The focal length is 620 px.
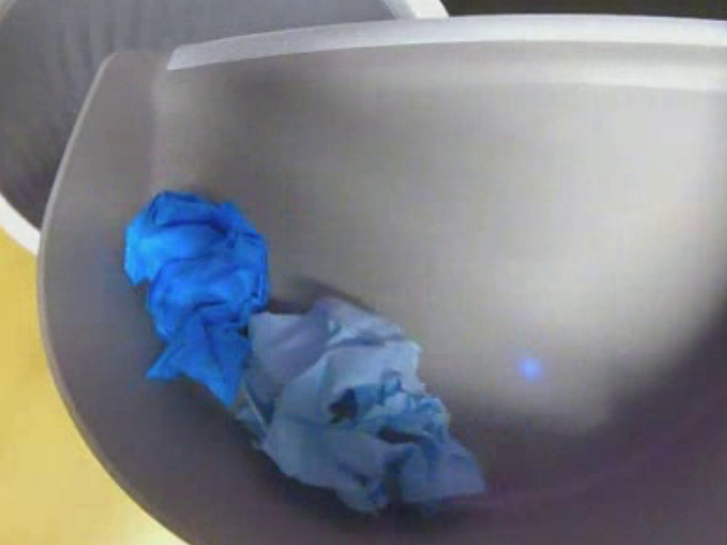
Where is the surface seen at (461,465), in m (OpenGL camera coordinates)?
(0.023, -0.054, -0.140)

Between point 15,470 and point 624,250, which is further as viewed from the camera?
point 15,470

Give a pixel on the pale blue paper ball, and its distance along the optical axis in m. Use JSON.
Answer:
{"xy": [352, 429], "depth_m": 0.142}

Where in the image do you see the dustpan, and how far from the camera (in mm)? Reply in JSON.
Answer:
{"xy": [581, 230], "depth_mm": 149}

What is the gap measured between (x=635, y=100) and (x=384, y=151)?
0.071m

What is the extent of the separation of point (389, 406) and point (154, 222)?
0.085 m

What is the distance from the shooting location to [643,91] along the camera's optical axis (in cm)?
14.4

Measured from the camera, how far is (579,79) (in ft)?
0.483

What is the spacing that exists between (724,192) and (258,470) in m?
0.147

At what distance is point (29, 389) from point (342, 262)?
1.223ft

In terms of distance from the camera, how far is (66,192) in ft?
0.474

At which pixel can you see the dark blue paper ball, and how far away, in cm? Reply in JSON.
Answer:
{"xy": [198, 269], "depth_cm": 15.4}

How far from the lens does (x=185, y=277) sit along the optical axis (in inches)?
6.03

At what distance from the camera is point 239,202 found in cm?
16.9

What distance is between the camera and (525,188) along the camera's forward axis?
0.153 m

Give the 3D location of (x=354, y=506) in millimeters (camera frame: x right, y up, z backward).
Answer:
(-4, -64, -136)

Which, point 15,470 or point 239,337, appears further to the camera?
point 15,470

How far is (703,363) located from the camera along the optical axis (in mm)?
135

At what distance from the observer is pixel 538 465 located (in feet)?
0.458
